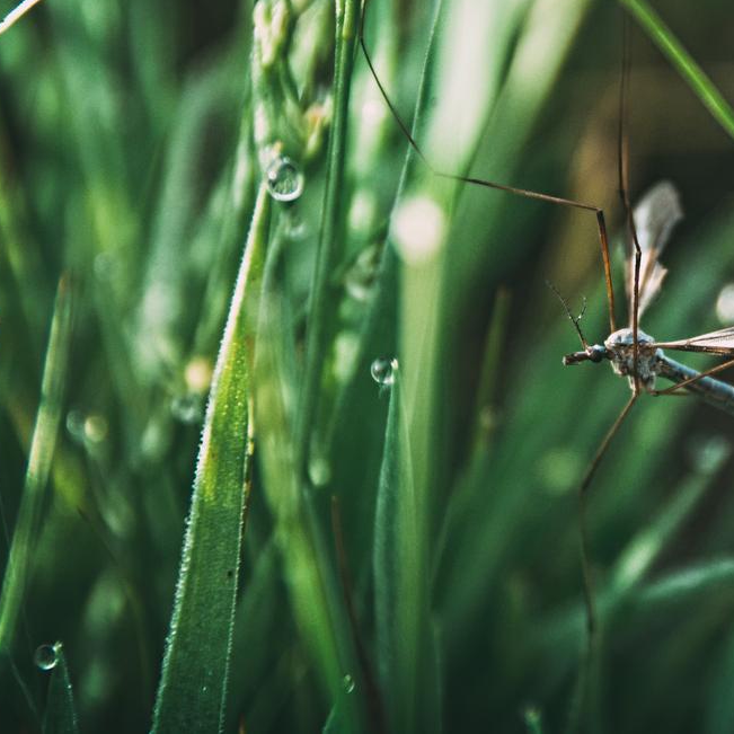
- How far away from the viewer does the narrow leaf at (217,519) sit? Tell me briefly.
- Estimated at 75 millimetres.
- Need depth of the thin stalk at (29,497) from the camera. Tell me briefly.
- 80 millimetres or so.
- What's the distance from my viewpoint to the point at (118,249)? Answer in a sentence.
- The point at (118,249) sits about 105 millimetres away.
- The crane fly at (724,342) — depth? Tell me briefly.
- 86 millimetres, roughly.
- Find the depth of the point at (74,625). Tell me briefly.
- Roughly 97 millimetres.
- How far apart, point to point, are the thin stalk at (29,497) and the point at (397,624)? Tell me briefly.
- Close to 22 millimetres.
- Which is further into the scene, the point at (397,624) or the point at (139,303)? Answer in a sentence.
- My answer is the point at (139,303).
